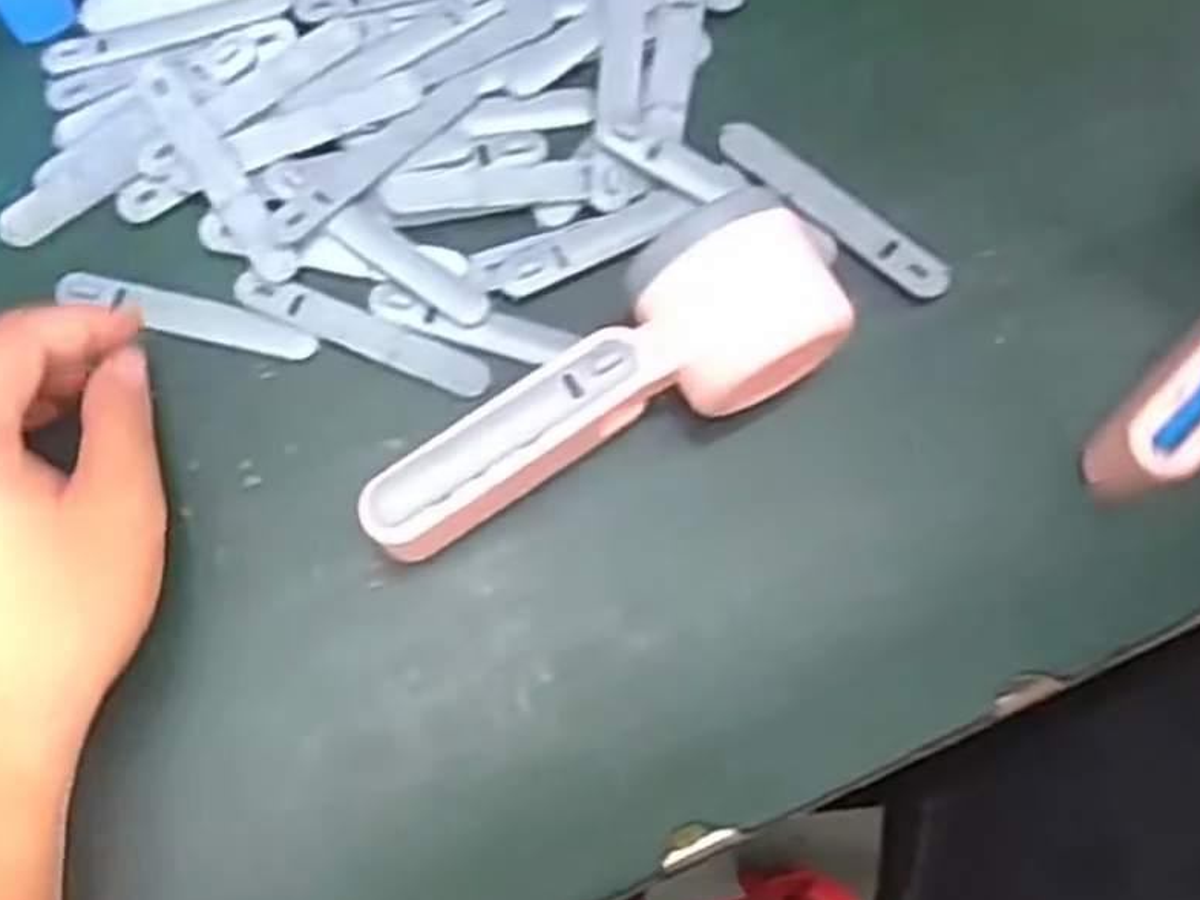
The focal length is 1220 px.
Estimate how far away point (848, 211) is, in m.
0.430
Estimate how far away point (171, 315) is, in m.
0.429
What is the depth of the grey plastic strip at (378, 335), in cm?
42.7
